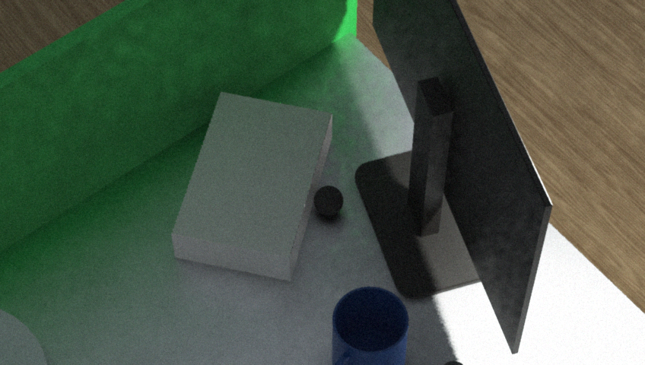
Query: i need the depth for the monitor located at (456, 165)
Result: Somewhere near 1.80 metres.
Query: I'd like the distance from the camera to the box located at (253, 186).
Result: 1.96 metres from the camera.
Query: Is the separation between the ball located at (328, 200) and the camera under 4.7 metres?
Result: Yes
